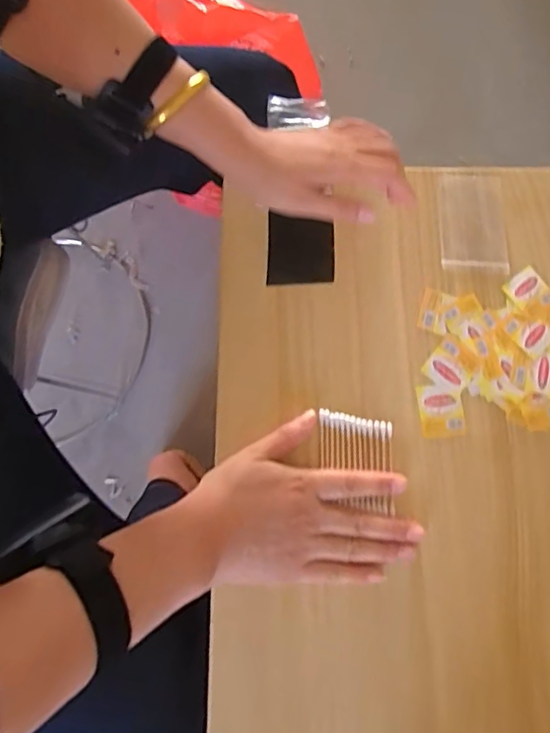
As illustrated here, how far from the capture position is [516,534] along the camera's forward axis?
49.1 cm

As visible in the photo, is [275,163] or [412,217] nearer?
[275,163]

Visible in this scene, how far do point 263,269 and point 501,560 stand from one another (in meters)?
0.305

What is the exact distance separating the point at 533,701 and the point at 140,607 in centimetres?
29.9

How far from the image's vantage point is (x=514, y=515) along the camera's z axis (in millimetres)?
493

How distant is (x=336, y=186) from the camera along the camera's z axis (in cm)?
40.2

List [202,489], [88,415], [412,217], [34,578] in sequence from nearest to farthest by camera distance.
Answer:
[34,578]
[202,489]
[412,217]
[88,415]

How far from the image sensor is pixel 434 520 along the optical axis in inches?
19.33

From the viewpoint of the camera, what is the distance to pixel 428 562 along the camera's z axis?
495mm

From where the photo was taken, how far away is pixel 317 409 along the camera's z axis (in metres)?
0.501

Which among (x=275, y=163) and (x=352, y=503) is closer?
(x=275, y=163)

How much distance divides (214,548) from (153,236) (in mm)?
716

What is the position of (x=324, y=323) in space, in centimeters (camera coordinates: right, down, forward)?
(4.6, -4.4, 51.1)

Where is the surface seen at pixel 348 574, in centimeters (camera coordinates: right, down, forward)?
(6.0, 14.5, 48.2)

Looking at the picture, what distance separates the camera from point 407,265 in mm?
505

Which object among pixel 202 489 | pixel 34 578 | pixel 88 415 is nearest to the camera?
pixel 34 578

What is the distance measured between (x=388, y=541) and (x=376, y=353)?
0.473ft

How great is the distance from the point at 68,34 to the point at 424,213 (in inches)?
13.62

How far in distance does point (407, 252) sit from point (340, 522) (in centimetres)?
23.1

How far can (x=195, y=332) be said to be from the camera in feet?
3.370

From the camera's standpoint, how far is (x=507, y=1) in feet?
3.447

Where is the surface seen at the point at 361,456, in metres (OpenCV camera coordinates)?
(0.074, 0.065, 0.498)

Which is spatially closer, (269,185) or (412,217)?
(269,185)
